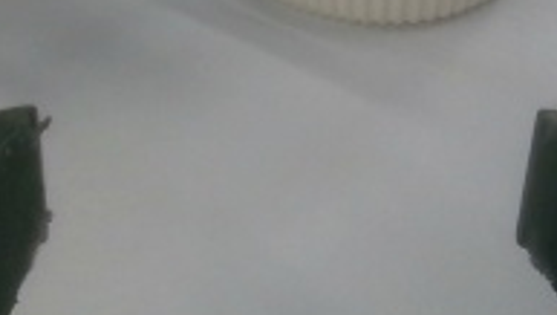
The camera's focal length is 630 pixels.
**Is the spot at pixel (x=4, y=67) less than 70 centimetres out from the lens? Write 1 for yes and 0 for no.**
1

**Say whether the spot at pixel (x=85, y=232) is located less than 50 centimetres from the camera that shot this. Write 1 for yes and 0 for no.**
1

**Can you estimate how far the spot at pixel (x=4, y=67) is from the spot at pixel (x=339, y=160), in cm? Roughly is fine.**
17 centimetres

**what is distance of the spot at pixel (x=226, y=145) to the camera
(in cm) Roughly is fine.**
24 centimetres

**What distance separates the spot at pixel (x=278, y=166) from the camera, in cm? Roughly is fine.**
23 centimetres

